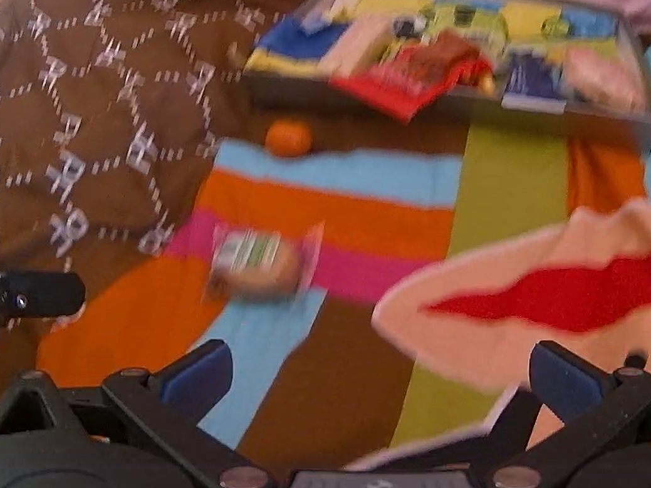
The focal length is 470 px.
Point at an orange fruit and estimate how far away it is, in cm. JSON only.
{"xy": [289, 139], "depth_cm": 34.9}
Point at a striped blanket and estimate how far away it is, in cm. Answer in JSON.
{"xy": [534, 186], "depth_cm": 31.4}
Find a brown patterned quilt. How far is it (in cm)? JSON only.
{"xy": [64, 98], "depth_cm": 33.2}
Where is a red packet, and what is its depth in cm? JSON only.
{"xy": [408, 73], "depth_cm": 34.0}
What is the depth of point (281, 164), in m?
0.350
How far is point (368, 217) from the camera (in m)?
0.315
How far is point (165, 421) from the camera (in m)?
0.068
